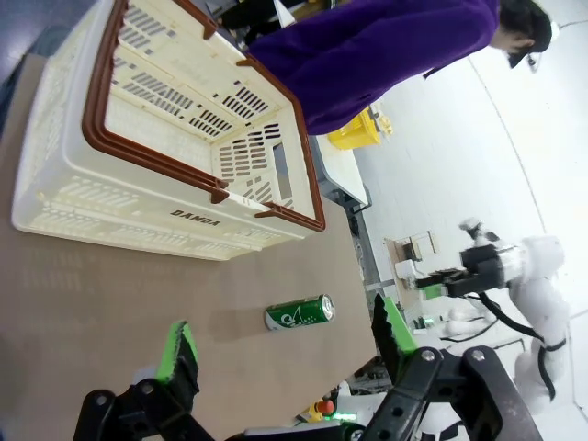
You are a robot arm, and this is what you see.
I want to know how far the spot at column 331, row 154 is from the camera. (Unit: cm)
The camera is 144.5 centimetres from the spot at column 331, row 154.
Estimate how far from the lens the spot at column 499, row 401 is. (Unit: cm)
The depth is 6.8 centimetres.
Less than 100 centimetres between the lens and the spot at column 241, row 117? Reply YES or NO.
YES.
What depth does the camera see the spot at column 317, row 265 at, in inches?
About 37.2 inches from the camera.
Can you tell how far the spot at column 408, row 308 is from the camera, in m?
It's roughly 2.640 metres from the lens.
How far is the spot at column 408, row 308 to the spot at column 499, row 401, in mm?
Close to 2794 millimetres.
